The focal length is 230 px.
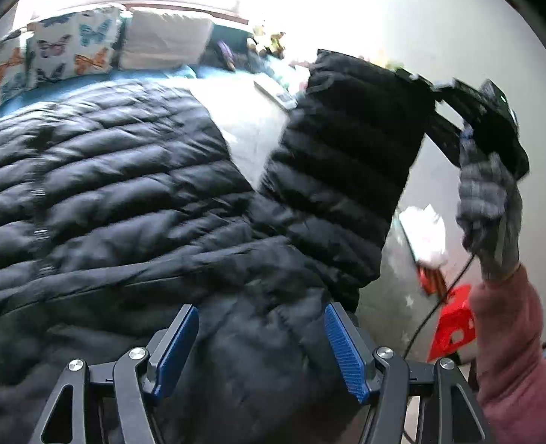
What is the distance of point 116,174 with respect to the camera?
0.551 ft

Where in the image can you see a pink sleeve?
(510, 345)

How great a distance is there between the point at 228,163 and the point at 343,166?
118mm

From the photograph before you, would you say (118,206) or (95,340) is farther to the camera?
(118,206)

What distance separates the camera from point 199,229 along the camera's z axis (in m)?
0.184

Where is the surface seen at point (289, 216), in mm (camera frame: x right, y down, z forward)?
(16, -6, 215)

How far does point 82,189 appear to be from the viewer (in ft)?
0.478

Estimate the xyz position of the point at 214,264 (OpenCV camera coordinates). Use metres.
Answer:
(-0.042, 0.030, 0.159)

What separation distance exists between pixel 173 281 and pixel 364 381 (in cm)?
12.9

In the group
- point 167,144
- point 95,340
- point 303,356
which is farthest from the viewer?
point 167,144

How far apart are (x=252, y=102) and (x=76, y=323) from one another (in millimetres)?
478

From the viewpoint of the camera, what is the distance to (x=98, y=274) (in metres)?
0.120

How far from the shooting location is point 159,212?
0.567ft

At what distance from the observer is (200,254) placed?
164 mm

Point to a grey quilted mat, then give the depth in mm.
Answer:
(254,135), 353 mm

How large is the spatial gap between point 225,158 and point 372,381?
0.763ft

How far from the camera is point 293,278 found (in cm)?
17.7

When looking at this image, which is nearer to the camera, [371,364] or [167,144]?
[371,364]

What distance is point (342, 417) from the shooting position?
0.145 metres

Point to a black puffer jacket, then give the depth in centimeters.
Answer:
(104,195), 15.4 centimeters
